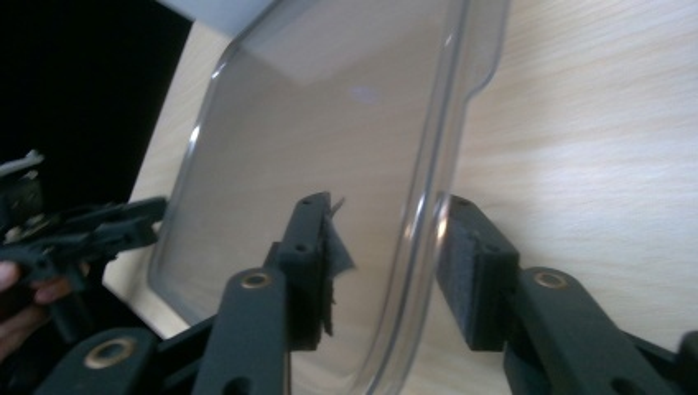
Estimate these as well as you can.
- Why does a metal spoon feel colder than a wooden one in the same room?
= Metal conducts heat away from your hand faster than wood does.
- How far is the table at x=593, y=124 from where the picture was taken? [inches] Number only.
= 4.7
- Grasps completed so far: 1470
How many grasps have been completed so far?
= 1470 grasps
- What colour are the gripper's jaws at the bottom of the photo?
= Dark grey or black
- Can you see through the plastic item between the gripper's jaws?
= Yes, the plastic is clear and the surface behind it shows through.
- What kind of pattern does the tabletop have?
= Light wood grain
